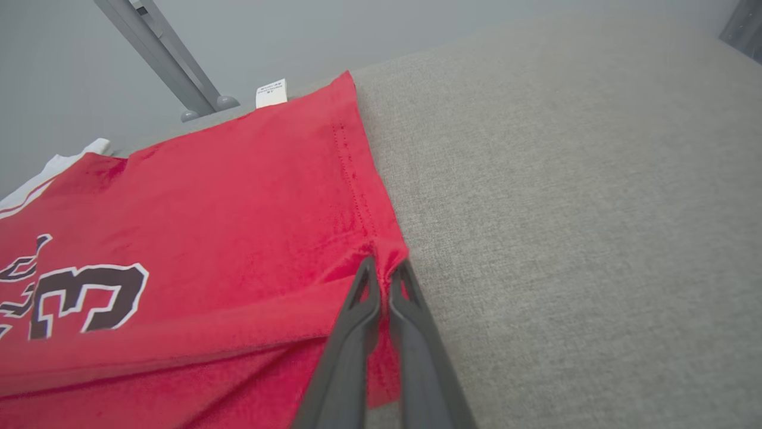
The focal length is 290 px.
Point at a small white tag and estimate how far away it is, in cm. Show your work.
Pixel: (271, 92)
Opposite edges: (256, 97), (286, 90)
Apparent size = sqrt((286 - 256)**2 + (97 - 90)**2) = 31 px
Actual size ~ 2.5 cm
Depth = focal length * actual size / apparent size = 290 * 2.5 / 31 = 23.4 cm
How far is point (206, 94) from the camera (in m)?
0.538
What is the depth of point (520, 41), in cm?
21.3
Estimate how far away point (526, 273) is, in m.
0.118
